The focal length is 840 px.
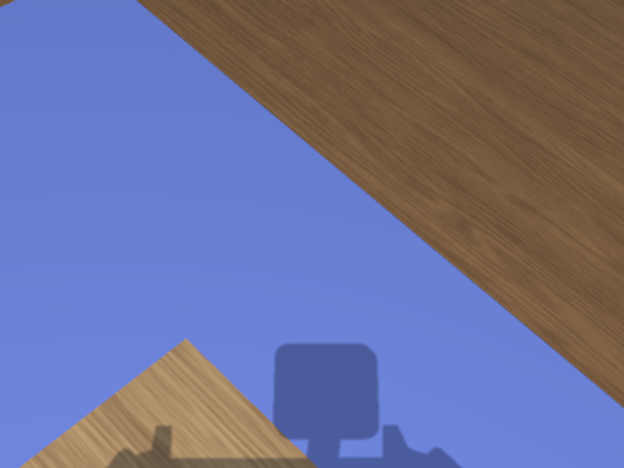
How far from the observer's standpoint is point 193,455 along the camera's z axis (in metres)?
0.443

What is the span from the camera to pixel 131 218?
534 millimetres

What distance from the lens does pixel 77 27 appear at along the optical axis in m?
0.635

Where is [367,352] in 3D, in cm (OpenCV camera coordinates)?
(3.2, 6.9, 49.2)

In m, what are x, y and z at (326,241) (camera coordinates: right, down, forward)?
(0.008, 0.005, 0.537)

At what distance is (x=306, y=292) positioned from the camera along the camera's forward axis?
513 millimetres

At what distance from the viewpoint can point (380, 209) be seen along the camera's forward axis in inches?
21.93

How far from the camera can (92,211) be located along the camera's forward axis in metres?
0.534

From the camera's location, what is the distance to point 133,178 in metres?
0.553

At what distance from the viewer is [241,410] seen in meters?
0.461

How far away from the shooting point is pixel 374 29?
1.877 m
